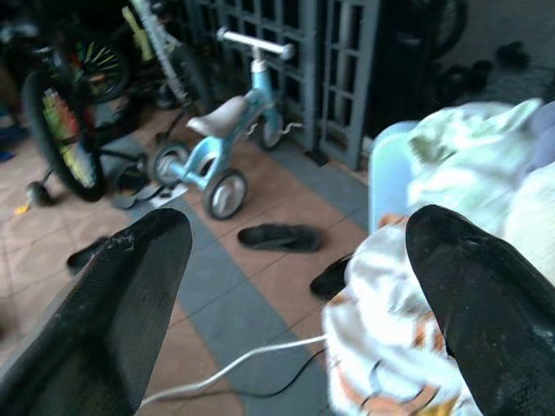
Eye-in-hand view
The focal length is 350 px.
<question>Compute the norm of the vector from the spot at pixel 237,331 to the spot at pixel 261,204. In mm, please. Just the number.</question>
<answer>456</answer>
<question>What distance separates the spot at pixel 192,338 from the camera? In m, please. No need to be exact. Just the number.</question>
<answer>0.90</answer>
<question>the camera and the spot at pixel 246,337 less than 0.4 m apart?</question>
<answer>no</answer>
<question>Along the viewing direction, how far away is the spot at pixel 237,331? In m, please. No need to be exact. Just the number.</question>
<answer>0.91</answer>
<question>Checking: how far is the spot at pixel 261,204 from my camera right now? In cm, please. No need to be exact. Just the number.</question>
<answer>122</answer>
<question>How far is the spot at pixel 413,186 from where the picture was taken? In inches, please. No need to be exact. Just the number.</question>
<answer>11</answer>
